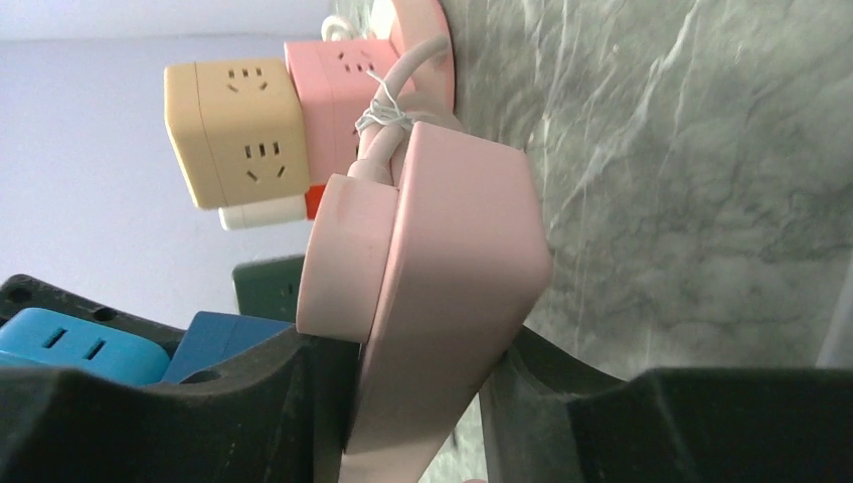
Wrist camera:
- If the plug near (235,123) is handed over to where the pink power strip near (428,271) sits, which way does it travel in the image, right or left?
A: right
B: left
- A
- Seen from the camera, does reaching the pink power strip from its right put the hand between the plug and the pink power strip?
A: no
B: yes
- A
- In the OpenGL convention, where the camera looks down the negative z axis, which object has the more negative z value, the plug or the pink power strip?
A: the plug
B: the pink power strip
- A
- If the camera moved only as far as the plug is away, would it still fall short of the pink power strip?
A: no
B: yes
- A
